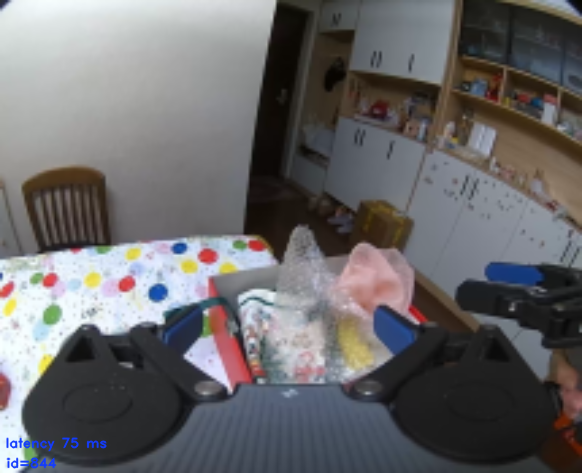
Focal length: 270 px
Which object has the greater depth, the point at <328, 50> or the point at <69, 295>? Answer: the point at <328, 50>
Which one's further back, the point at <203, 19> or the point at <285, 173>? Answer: The point at <285, 173>.
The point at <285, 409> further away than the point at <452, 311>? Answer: No.
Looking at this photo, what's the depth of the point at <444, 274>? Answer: I'd say 1.68 meters.
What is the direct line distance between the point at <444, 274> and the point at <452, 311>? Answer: Estimated: 0.27 meters.
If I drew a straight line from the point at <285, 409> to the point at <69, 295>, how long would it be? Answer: Looks like 0.54 meters.
